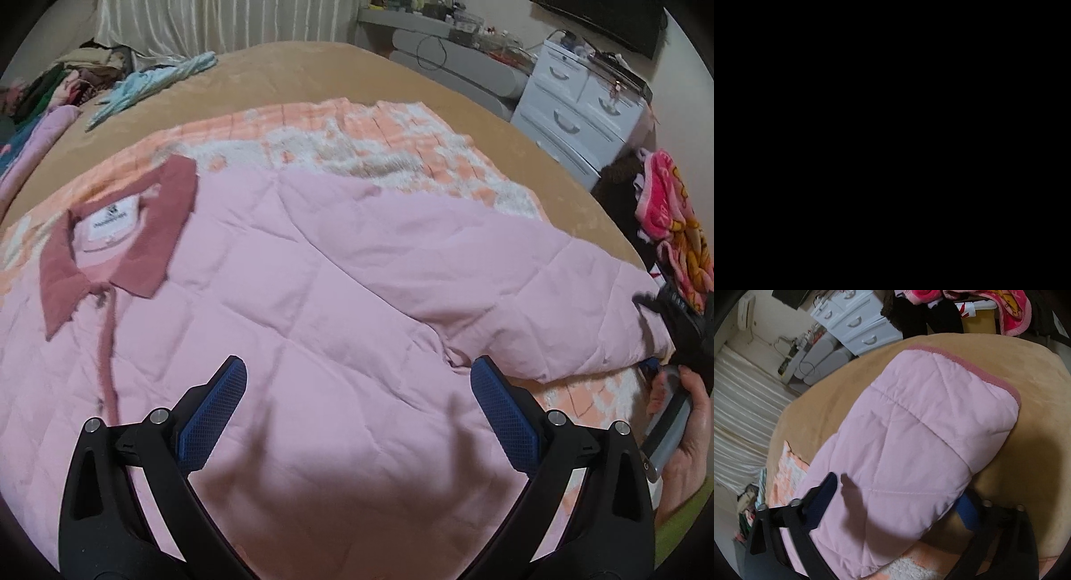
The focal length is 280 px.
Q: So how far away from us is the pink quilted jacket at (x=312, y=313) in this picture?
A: around 0.173 m
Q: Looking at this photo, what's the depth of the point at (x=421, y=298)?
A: around 0.168 m
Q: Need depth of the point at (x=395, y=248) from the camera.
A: around 0.193 m
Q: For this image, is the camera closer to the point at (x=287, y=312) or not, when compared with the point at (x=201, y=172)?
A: yes
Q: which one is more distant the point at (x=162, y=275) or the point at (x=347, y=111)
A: the point at (x=347, y=111)
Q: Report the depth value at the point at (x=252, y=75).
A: around 0.545 m
